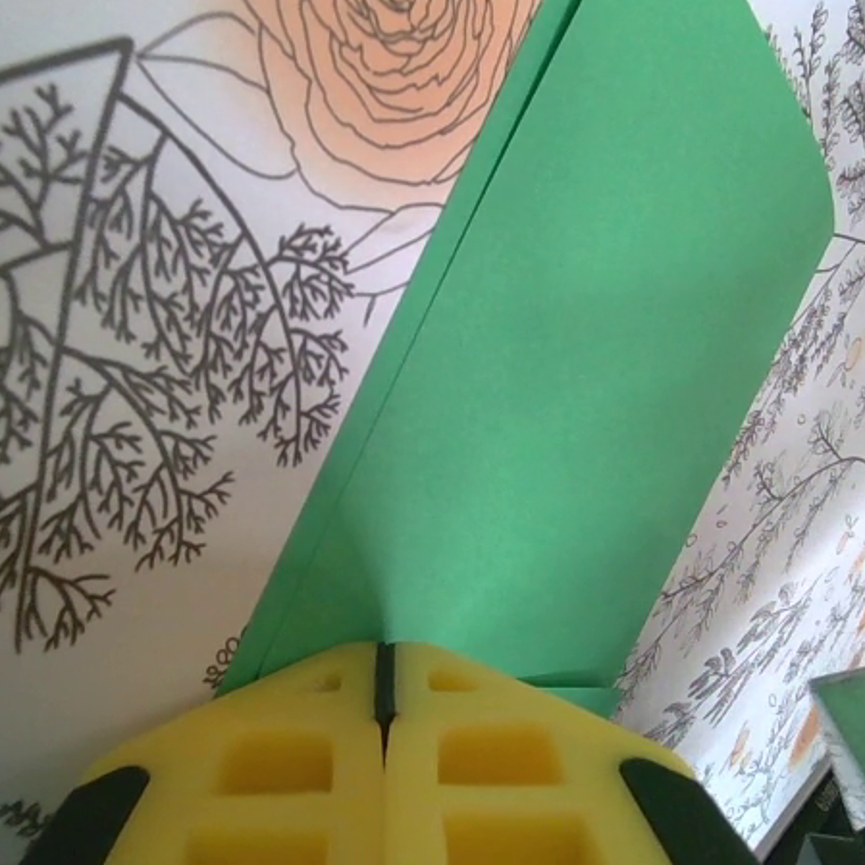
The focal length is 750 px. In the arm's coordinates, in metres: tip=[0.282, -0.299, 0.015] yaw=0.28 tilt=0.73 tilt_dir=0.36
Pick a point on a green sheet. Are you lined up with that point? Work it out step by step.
Green sheet: at (569, 365)
Spot straight below the gripper: (372, 670)
Error right in the image ≈ 0.035 m
Error up in the image ≈ 0.032 m
Image right, in the arm's axes = (cos(yaw), sin(yaw)) = (cos(0.28), sin(0.28)) = (0.961, 0.276)
Image up, in the arm's axes = (-sin(yaw), cos(yaw)) = (-0.276, 0.961)
Move = error right × image right + error up × image up = 0.035 × (0.961, 0.276) + 0.032 × (-0.276, 0.961) = (0.025, 0.040) m
Target = tip + move = (0.282, -0.299) + (0.025, 0.040) = (0.307, -0.259) m
Length of the move = √(0.025² + 0.040²) = 0.047 m
Lined up (within 0.02 m)? 0.047 ≥ 0.02, so no
